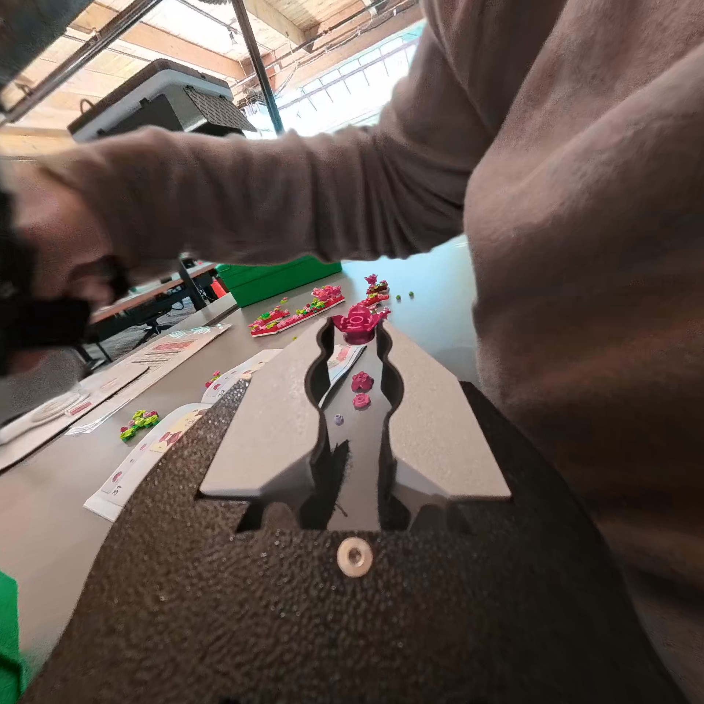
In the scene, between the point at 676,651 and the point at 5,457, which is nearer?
the point at 676,651

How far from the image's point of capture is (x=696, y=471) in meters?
0.096

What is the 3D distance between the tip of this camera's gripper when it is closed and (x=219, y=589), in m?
0.120

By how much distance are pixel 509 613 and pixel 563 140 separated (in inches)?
5.81

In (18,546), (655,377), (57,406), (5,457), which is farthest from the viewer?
(57,406)

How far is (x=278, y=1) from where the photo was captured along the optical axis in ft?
13.379

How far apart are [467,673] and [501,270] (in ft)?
0.427

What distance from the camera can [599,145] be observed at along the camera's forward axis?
0.290 ft

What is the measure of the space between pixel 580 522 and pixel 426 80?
0.247 m

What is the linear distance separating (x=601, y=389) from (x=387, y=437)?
86mm

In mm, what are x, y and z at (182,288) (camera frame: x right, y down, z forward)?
(-1196, -448, 2082)

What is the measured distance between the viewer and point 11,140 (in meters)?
4.433

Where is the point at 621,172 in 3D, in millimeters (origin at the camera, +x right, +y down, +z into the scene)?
(76, -50, 83)

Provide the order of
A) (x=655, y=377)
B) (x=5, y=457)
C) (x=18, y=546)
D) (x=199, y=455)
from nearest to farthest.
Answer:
1. (x=199, y=455)
2. (x=655, y=377)
3. (x=18, y=546)
4. (x=5, y=457)

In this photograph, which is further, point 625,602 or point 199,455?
point 199,455

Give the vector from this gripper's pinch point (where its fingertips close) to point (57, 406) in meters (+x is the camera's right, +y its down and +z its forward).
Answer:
(-0.452, 0.098, 0.301)

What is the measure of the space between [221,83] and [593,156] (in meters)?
0.796

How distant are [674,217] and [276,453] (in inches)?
4.78

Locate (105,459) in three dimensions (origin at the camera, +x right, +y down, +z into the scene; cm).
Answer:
(-25.6, 11.1, 30.6)

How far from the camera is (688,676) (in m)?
0.096

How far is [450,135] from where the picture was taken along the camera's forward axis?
0.202 meters

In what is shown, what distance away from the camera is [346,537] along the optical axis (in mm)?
52

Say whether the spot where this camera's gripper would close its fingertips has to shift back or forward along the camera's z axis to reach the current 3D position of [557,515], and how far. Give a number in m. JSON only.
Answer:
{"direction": "back", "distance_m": 0.093}

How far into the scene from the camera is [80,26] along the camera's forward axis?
120.94 inches

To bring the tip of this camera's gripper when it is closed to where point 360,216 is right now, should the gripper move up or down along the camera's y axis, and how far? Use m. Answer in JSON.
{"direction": "up", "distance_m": 0.093}

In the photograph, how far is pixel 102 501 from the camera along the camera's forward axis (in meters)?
0.248
